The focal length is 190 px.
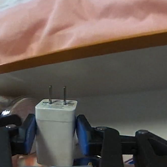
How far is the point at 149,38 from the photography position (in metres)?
0.123

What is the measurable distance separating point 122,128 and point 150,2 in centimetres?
17.4

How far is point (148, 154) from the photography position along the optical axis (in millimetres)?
72

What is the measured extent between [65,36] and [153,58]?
6.46 inches

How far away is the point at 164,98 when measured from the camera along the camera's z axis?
0.680 ft

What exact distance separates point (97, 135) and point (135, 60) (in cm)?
7.7

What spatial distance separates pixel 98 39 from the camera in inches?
10.00

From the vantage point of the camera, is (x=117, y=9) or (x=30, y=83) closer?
(x=30, y=83)

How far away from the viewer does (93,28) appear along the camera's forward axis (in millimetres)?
268

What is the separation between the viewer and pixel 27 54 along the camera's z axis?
29.7 centimetres

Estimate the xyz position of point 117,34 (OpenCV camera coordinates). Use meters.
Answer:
(0.048, -0.065, 0.251)

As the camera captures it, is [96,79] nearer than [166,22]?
Yes

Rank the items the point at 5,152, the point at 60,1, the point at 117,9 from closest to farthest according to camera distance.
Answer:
the point at 5,152
the point at 117,9
the point at 60,1

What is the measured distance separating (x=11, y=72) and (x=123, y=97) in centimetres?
13.4

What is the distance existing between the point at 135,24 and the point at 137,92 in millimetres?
97

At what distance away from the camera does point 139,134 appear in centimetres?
9.0

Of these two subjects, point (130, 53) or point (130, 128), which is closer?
point (130, 53)

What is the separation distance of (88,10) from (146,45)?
0.182 metres

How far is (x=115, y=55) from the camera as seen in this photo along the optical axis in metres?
0.145

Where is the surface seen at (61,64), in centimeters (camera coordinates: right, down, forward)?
(-1.9, -1.7, 16.4)

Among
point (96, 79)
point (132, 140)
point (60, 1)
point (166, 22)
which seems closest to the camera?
point (132, 140)

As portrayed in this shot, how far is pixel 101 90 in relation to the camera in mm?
222

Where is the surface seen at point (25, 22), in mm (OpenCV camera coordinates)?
(-96, -103, 298)
